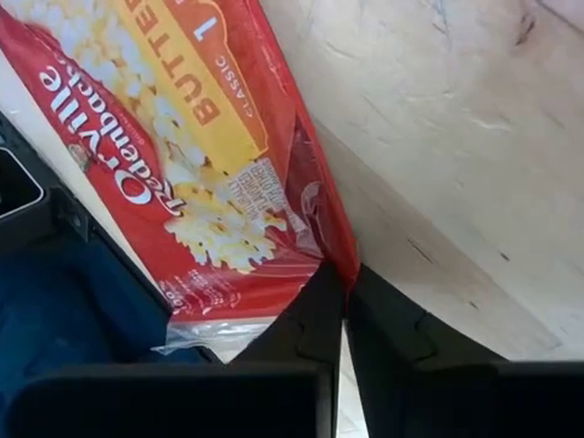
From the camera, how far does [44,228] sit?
22.3 centimetres

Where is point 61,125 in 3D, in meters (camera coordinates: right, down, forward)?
(-0.075, -0.030, 0.133)

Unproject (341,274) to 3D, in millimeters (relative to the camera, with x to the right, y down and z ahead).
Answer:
(12, 14, 98)

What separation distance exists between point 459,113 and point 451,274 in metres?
0.037

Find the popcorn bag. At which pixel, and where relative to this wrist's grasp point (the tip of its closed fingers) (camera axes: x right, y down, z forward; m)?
[189,183], offset (-0.046, -0.028, 0.009)

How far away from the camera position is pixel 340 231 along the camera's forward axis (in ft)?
0.326

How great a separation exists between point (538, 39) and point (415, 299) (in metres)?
0.063

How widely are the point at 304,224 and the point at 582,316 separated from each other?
63 millimetres

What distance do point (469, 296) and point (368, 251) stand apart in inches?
1.04

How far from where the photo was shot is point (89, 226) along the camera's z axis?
22.1 centimetres

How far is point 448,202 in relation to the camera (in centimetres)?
8.1

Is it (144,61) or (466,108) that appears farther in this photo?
(144,61)

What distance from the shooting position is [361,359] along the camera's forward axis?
8.4 cm

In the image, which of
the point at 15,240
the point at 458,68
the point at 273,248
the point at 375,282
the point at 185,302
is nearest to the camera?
the point at 458,68

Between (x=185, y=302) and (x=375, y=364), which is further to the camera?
(x=185, y=302)

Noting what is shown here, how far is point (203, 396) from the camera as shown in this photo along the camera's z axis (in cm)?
3.6

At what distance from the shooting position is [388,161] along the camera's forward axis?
0.086 meters

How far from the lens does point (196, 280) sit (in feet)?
0.452
